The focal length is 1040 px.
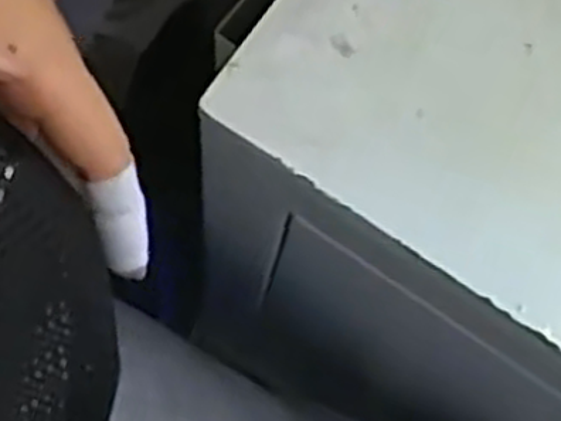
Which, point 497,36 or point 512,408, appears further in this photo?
point 512,408

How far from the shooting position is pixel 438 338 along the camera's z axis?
391 millimetres

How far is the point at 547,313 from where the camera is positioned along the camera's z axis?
318mm

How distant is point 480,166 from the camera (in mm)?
330

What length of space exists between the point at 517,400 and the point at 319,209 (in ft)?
0.39

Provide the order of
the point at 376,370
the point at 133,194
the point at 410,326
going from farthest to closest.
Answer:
the point at 376,370, the point at 410,326, the point at 133,194

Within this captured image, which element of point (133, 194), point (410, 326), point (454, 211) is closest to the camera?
point (133, 194)

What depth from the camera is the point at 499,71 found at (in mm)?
338

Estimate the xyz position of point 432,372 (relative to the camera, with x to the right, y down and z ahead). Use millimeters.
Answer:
(62, 66, 439)

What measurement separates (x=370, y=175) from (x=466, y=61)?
5.0cm

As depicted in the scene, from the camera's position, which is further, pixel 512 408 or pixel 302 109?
pixel 512 408

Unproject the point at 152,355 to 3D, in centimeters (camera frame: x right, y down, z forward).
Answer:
(-5.4, 6.0, 43.7)

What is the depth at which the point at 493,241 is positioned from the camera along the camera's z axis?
1.057 feet

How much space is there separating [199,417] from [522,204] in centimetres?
16.2

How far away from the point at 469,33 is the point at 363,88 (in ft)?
0.13

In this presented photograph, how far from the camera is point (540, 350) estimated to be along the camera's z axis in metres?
0.33

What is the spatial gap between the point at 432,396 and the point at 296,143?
18.5cm

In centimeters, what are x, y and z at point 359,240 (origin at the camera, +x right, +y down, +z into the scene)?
(2.6, 1.0, 34.6)

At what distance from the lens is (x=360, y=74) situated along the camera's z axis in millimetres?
337

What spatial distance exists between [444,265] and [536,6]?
0.09m

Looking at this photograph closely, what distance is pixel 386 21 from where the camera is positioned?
0.34 metres

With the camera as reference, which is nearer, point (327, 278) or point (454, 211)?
point (454, 211)

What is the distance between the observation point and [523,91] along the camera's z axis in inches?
13.26
